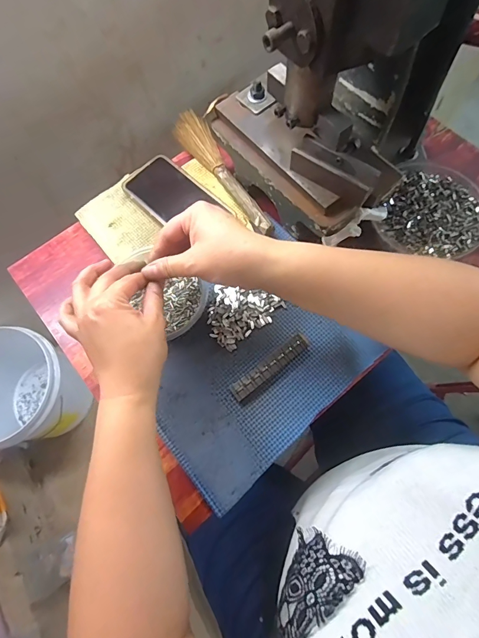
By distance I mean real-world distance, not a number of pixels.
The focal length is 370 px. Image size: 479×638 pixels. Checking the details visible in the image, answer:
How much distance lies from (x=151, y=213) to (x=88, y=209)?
98mm

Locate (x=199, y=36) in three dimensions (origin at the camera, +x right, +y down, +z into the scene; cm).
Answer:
(-6.1, -43.3, 56.0)

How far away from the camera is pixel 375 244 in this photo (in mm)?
437

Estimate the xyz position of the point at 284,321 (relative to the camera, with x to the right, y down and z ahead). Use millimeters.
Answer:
(52, 2, 431)

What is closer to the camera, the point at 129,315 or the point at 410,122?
the point at 129,315

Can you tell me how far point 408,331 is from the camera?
1.030 feet

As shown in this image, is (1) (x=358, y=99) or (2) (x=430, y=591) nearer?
(2) (x=430, y=591)

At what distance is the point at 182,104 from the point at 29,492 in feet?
3.377

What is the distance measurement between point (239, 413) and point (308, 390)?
0.081 m

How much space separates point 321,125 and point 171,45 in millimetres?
330

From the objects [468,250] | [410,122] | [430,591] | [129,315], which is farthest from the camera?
[410,122]

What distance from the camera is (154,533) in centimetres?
29.1

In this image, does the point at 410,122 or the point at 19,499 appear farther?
the point at 19,499

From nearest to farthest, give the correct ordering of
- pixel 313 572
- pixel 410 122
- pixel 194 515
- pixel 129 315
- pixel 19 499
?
pixel 313 572
pixel 129 315
pixel 194 515
pixel 410 122
pixel 19 499

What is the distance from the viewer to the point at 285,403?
0.404 metres

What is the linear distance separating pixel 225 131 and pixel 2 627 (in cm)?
107.1

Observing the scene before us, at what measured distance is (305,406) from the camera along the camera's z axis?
1.323 ft

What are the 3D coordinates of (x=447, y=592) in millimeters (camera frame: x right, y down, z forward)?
(121, 160, 213)

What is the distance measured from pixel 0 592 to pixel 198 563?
1.939 feet

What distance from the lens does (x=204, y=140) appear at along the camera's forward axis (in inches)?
20.34

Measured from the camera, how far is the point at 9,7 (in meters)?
0.421

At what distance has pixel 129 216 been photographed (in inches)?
19.46

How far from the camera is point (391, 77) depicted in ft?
1.245
